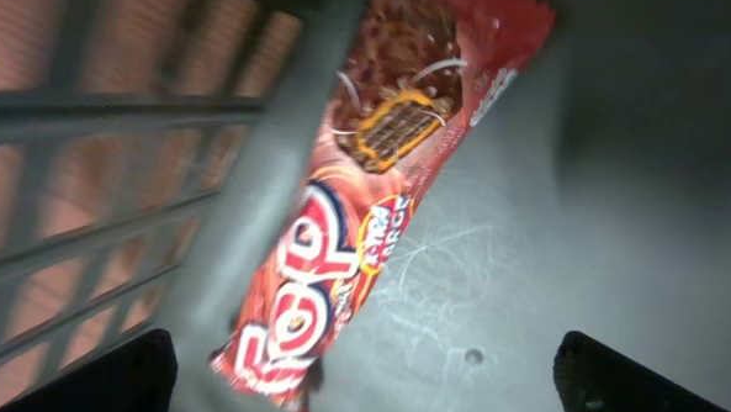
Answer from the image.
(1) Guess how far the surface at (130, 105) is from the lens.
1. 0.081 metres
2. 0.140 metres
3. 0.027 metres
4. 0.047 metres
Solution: 1
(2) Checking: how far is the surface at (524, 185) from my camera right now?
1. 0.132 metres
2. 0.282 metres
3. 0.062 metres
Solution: 1
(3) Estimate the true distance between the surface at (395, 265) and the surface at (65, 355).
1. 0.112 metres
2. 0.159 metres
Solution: 1
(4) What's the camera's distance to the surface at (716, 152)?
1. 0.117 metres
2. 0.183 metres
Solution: 1
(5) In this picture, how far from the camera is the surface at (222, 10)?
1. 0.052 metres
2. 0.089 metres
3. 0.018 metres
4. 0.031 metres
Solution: 2
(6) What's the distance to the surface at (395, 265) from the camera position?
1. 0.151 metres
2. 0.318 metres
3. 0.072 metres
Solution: 1
